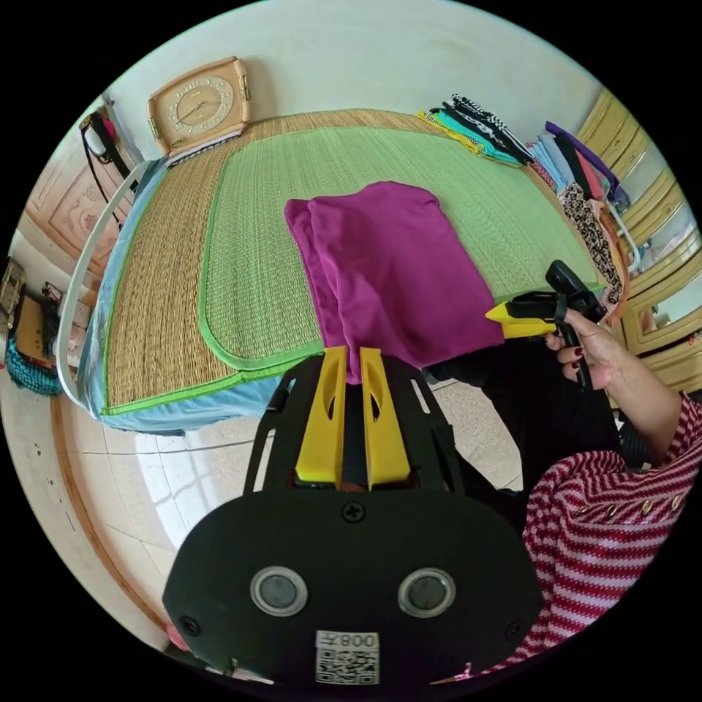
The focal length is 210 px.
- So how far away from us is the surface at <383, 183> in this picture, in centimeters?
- 40.8 centimeters
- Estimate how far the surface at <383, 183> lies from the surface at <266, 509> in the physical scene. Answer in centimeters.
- 61.3 centimeters
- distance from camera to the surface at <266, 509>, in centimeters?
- 4.6 centimeters
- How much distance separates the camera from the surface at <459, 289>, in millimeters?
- 362 millimeters
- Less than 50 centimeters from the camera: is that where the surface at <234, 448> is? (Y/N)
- N
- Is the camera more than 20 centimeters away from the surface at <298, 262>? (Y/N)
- Y
